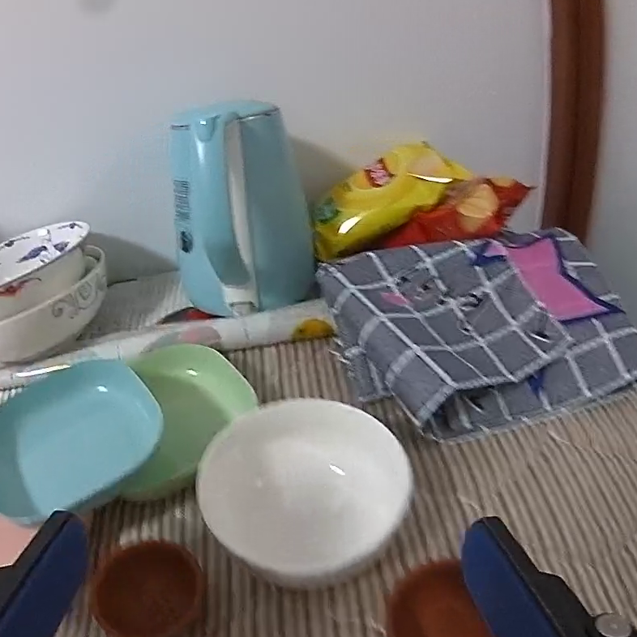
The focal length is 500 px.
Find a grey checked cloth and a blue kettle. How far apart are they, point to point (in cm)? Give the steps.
Grey checked cloth: at (442, 330), depth ≈ 38.9 cm
Blue kettle: at (239, 198), depth ≈ 39.0 cm
Offset across the image ≈ 19.7 cm
Depth offset = 39.0 − 38.9 = 0.1 cm
Distance = √(offset across the image² + depth offset²) = √(19.7² + 0.1²) = 19.7 cm
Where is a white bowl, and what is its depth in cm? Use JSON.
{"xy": [306, 483], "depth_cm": 32.6}
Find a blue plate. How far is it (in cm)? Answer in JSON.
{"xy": [59, 446], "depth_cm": 36.0}
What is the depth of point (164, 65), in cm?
46.3
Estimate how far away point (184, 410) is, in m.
0.42
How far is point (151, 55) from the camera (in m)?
0.45
